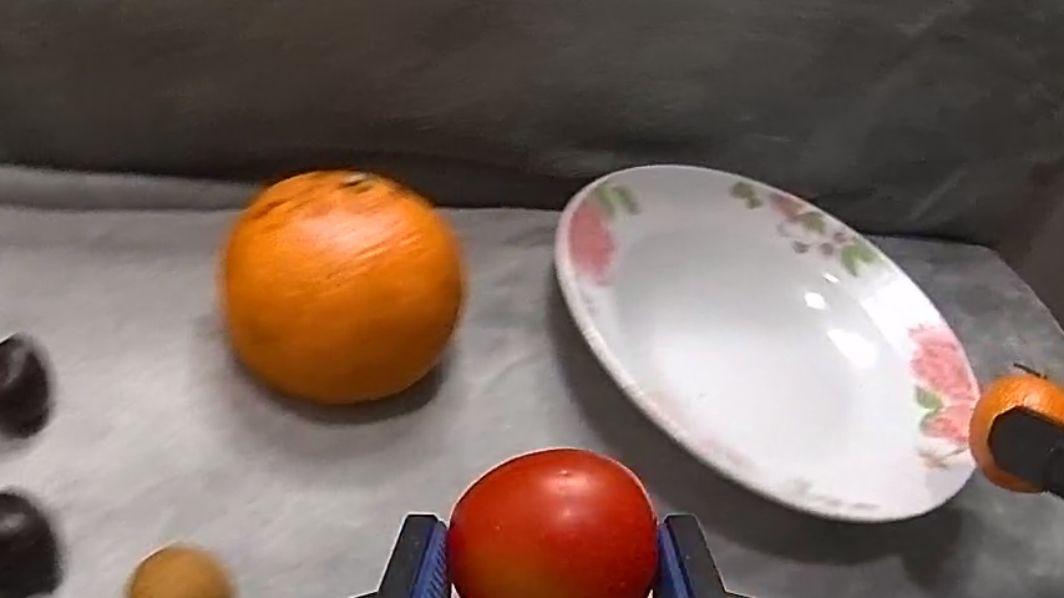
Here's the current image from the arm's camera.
If the camera were pointing due north, would the large orange at (344, 285) be east or west of the red tomato at (553, 546)?
Answer:
west
Measuring distance in pixels from the image's bottom edge, which of the red tomato at (553, 546) or the large orange at (344, 285) is closer?
Answer:
the red tomato
To drag a selection box from the center of the red tomato at (553, 546) to the center of the large orange at (344, 285) in top-origin pixel coordinates, would the y displacement be positive or negative?
Answer:
negative
Would the red tomato at (553, 546) need a longer hook than the large orange at (344, 285) to pull it in to the camera?
Answer:
no
After trading the spots of the red tomato at (553, 546) and the large orange at (344, 285), which way would the large orange at (344, 285) have moved in the picture, left or right?
Answer:
right
